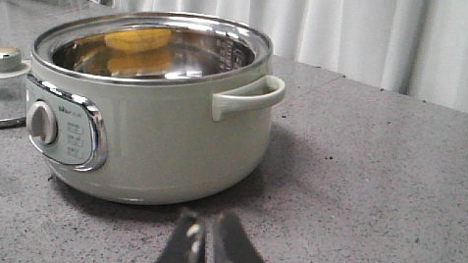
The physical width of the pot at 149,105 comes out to 21 cm.
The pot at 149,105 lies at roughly 39 cm from the camera.
